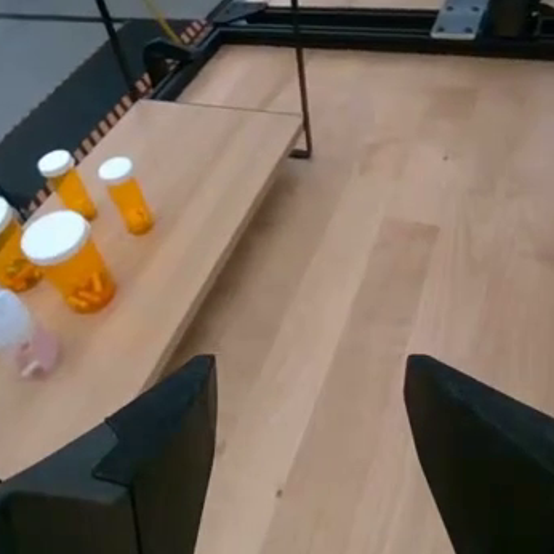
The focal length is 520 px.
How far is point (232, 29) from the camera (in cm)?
69.7
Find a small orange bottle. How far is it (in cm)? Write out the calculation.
Pixel: (117, 167)
Opposite edges: (111, 158), (140, 234)
Span in the image = sqrt((140 - 111)^2 + (234 - 158)^2) = 81 px
True span ≈ 6.6 cm
Distance = focal length * true span / span in the image = 520 * 6.6 / 81 = 42.4 cm
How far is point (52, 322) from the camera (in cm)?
38.6
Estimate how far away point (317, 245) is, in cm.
45.3
